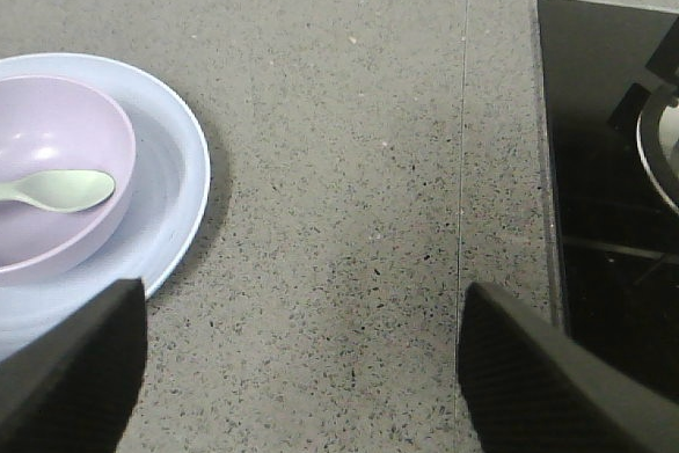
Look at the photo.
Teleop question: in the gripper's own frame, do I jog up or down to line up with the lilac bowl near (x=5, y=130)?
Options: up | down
down
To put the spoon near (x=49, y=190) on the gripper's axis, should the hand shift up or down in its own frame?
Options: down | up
down
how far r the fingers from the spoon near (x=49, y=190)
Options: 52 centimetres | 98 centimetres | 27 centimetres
27 centimetres
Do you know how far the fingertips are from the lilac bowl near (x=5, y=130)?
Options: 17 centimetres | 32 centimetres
32 centimetres
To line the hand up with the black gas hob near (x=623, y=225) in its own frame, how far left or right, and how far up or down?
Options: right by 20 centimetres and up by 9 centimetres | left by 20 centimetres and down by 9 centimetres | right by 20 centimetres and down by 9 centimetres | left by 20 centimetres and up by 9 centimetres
right by 20 centimetres and down by 9 centimetres
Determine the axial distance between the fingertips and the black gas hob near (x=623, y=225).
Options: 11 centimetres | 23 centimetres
23 centimetres
